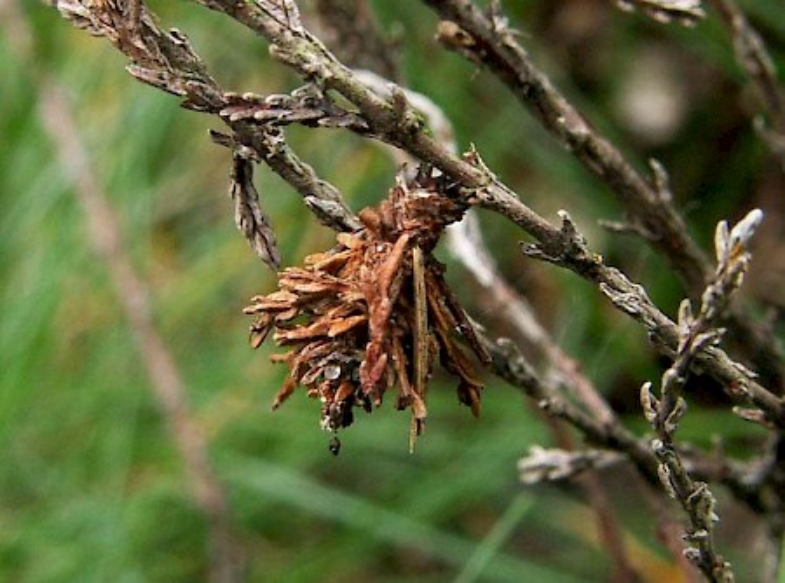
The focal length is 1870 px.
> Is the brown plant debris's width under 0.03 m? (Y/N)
Y
